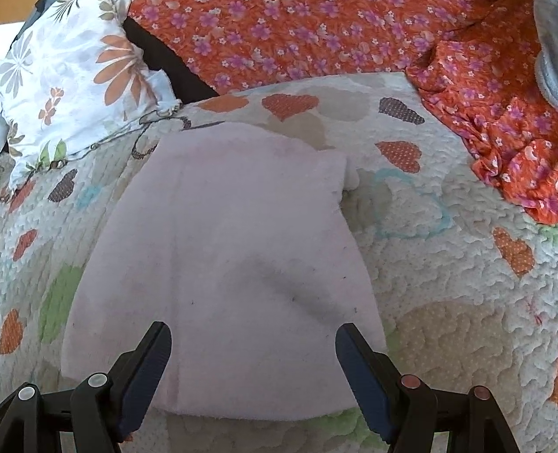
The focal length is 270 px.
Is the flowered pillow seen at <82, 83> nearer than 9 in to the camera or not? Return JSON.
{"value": false}
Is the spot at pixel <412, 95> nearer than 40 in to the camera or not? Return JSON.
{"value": true}
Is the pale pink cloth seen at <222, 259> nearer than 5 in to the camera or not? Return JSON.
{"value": false}
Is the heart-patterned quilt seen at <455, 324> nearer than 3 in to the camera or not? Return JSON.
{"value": false}
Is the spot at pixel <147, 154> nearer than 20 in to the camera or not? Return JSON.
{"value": true}
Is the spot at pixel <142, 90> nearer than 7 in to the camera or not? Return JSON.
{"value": false}
